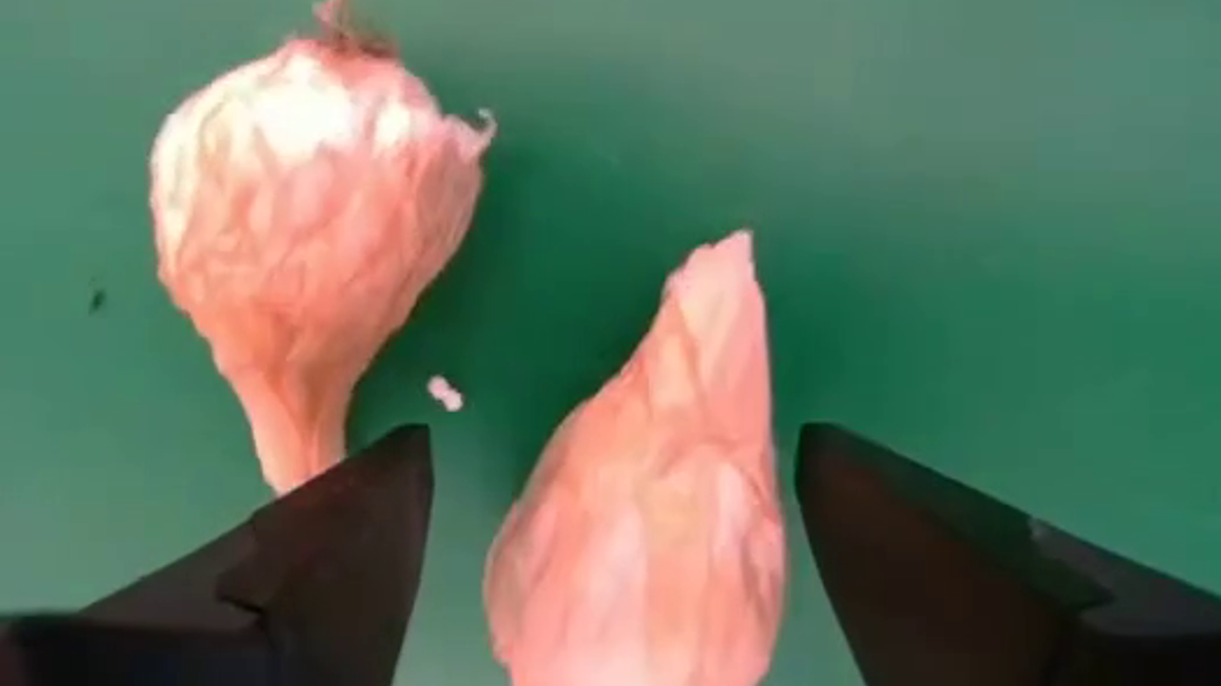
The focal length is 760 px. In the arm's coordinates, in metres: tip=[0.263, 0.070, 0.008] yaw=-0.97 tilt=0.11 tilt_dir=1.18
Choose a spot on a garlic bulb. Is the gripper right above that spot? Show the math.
Garlic bulb: at (312, 163)
Spot straight below the gripper: (621, 453)
Offset right in the image ≈ -0.035 m
Offset up in the image ≈ 0.042 m
Image right, in the arm's axes = (cos(yaw), sin(yaw)) = (cos(-0.97), sin(-0.97)) = (0.565, -0.825)
Image up, in the arm's axes = (-sin(yaw), cos(yaw)) = (0.825, 0.565)
Move = offset right × image right + offset up × image up = -0.035 × (0.565, -0.825) + 0.042 × (0.825, 0.565) = (0.015, 0.053) m
Goal = tip + move = (0.263, 0.070) + (0.015, 0.053) = (0.278, 0.123) m
Length of the move = √(0.015² + 0.053²) = 0.055 m
Lined up (within 0.02 m)? 0.055 ≥ 0.02, so no
